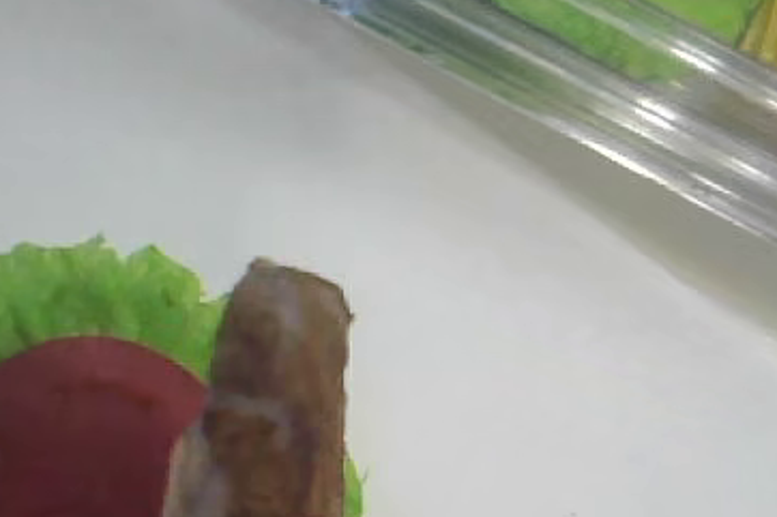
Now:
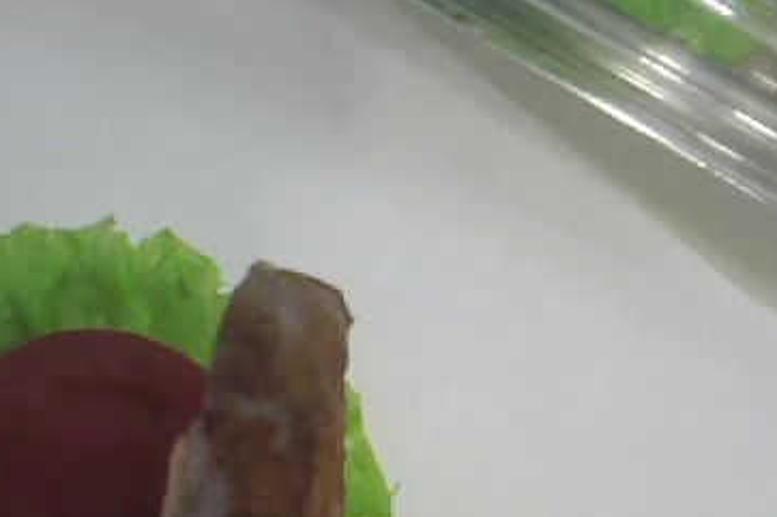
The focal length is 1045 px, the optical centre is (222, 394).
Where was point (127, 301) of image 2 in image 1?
[116, 310]
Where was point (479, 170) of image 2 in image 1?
[443, 187]
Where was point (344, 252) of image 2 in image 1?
[318, 264]
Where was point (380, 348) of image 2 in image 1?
[354, 352]
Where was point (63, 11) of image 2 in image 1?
[58, 53]
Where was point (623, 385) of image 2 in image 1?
[582, 382]
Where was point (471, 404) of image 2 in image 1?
[439, 402]
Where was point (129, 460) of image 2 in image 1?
[120, 454]
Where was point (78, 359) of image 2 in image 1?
[72, 364]
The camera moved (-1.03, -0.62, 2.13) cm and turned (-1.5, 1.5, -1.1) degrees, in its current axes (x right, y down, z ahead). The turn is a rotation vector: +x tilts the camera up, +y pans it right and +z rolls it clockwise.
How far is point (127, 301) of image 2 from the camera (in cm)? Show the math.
Match in image 1: (116, 310)
Lens distortion: small
Corrected for the turn = (116, 310) rotated by (1.5, -1.5, 1.1) degrees = (90, 280)
Parallax in x = 90 - 127 = -37 px
Pixels from centre = 90 - 222 = -132 px
Depth = (focal length * move right - pixels from centre * move ahead) / parallax = (1045 * (-1.03) - (-132) * 2.13) / (-37) = (-1076.35 - (-281.16)) / (-37) = -795.19 / (-37) = 21.5 cm
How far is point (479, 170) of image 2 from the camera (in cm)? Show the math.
Match in image 1: (443, 187)
Lens distortion: small
Corrected for the turn = (443, 187) rotated by (1.5, -1.5, 1.1) degrees = (420, 164)
Parallax in x = 420 - 479 = -59 px
Pixels from centre = 420 - 222 = 198 px
Depth = (focal length * move right - pixels from centre * move ahead) / parallax = (1045 * (-1.03) - 198 * 2.13) / (-59) = (-1076.35 - 421.74) / (-59) = -1498.09 / (-59) = 25.4 cm
